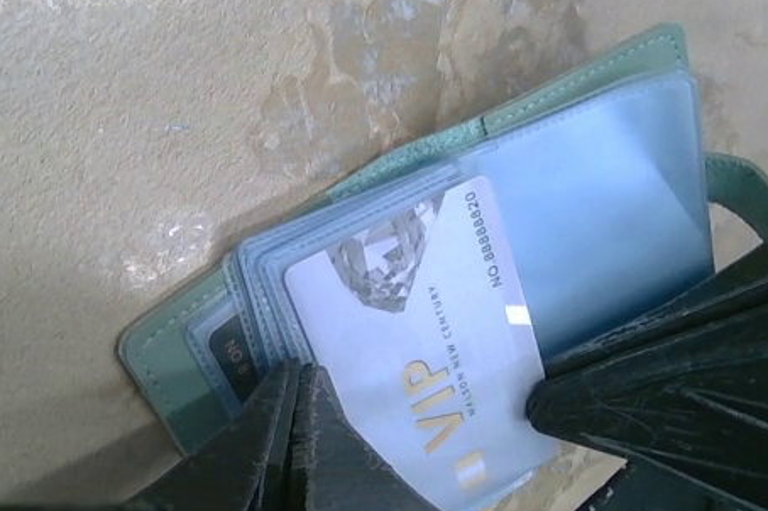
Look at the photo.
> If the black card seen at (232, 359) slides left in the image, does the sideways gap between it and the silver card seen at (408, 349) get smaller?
no
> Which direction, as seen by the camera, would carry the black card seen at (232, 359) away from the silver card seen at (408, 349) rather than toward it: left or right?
left
